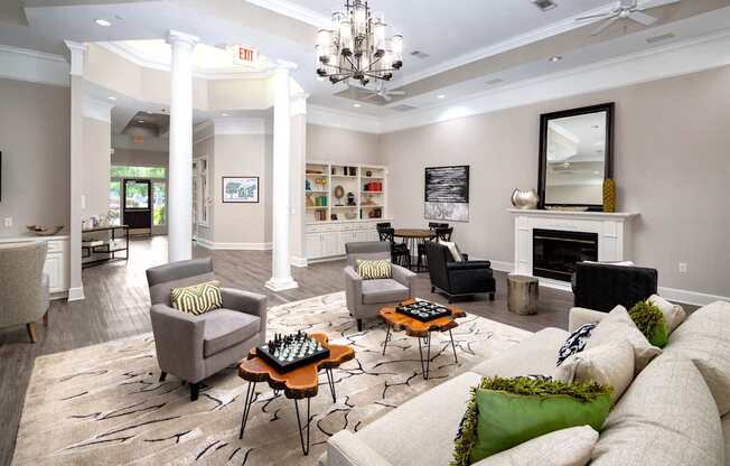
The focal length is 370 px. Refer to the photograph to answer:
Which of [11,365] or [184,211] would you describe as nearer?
[11,365]

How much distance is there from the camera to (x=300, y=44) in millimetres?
5074

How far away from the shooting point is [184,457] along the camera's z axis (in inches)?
82.3

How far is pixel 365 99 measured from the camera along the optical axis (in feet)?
26.7

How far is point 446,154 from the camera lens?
848cm

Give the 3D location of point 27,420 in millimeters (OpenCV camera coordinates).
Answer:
(-2200, 1222, 2410)

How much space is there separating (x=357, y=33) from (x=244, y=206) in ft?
23.7

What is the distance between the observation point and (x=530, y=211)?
21.5ft

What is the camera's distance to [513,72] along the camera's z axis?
621 cm

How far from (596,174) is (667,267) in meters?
1.71

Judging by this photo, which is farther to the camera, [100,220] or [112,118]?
[112,118]

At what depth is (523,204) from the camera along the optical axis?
6707 mm

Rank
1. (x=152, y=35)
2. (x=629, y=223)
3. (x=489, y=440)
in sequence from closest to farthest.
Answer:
(x=489, y=440) < (x=152, y=35) < (x=629, y=223)

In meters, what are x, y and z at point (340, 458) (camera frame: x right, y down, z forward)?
(-0.09, 0.81, 1.33)

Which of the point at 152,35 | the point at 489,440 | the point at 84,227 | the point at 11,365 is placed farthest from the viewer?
the point at 84,227

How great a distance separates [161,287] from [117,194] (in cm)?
1275

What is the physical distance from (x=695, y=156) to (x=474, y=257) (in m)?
3.98

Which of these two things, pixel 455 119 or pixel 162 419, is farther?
pixel 455 119

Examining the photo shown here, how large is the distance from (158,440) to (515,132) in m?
7.18

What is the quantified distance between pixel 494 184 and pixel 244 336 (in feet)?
20.0

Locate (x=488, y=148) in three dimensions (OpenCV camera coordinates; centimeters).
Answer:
(256, -175, 764)

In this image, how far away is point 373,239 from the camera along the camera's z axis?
955 cm

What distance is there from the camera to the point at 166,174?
46.3ft
